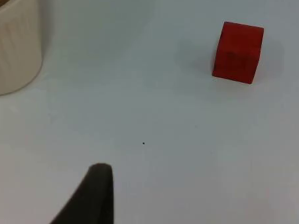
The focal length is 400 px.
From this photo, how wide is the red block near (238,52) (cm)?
Best guess: 5 cm.
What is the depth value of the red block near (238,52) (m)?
Looks like 0.46 m.
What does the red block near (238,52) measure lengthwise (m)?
It's 0.07 m long.
